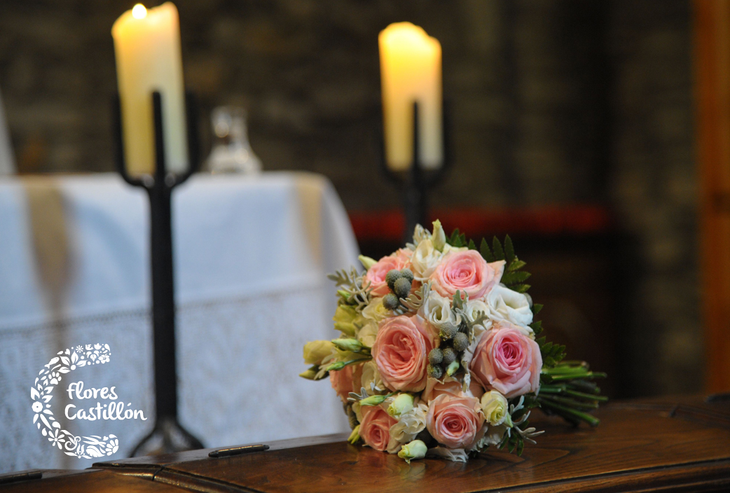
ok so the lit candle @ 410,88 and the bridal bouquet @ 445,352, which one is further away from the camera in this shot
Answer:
the lit candle
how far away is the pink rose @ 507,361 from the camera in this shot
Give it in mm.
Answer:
1120 mm
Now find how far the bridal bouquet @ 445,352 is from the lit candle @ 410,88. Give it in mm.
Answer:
756 mm
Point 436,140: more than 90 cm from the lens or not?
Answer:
yes
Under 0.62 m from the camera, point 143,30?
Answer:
no
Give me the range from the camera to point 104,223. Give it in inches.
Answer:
61.8 in
